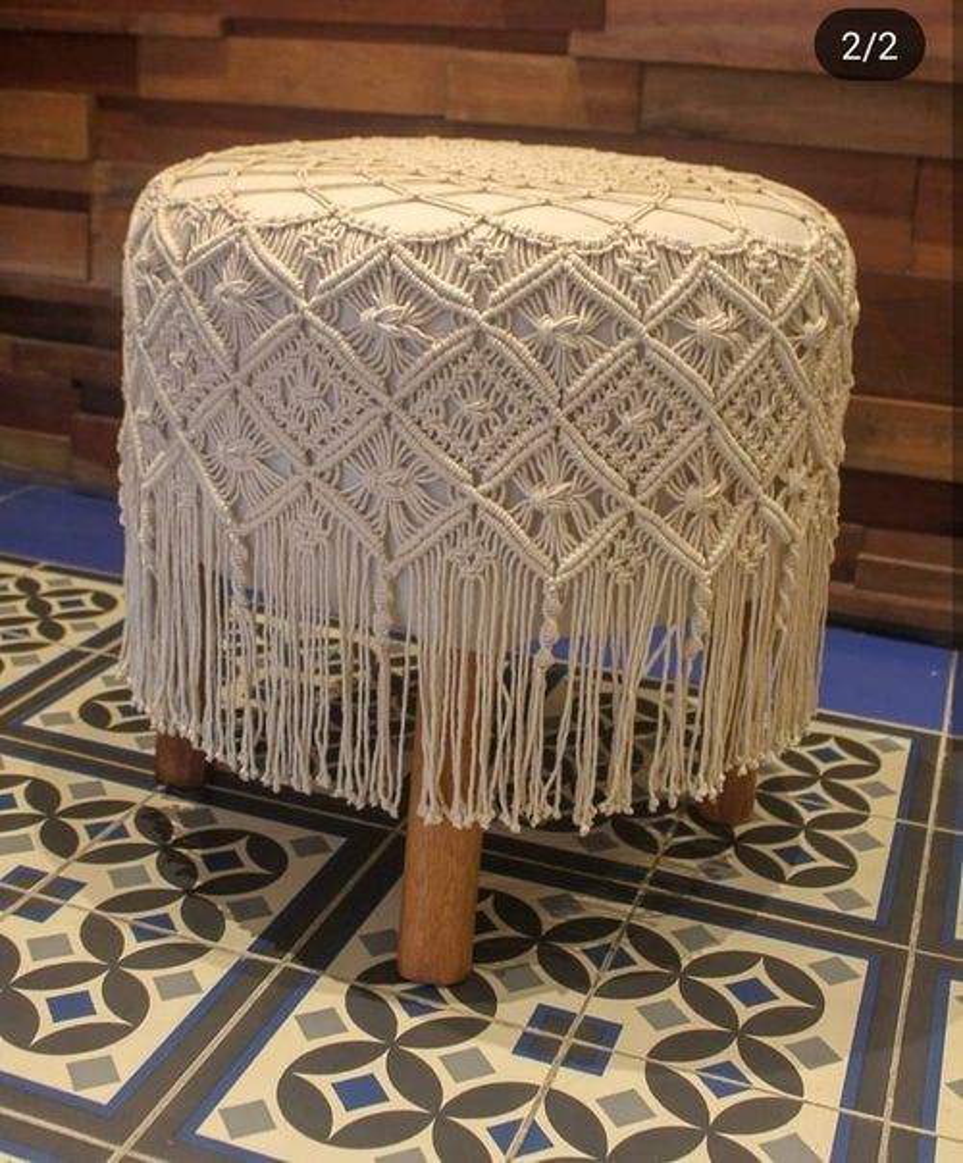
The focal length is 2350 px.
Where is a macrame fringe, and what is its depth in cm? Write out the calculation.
Pixel: (461, 636)
Edge pixels: (126, 636), (813, 688)
Apparent span = sqrt((813 - 126)^2 + (688 - 636)^2) = 689 px
True span: about 39.5 cm
Distance from the camera = focal length * true span / apparent span = 2350 * 39.5 / 689 = 134.7 cm
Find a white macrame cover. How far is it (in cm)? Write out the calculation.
Pixel: (478, 463)
Edge pixels: (120, 445), (836, 486)
Apparent span = sqrt((836 - 120)^2 + (486 - 445)^2) = 717 px
True span: about 40.0 cm
Distance from the camera = focal length * true span / apparent span = 2350 * 40.0 / 717 = 131.1 cm
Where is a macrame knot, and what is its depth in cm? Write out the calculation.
Pixel: (549, 624)
Edge pixels: (544, 669), (553, 582)
Apparent span = sqrt((553 - 544)^2 + (669 - 582)^2) = 87 px
True span: about 4.8 cm
Distance from the camera = focal length * true span / apparent span = 2350 * 4.8 / 87 = 129.7 cm
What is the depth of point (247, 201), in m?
1.33
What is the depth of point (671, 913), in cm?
147.6
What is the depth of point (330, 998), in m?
1.36
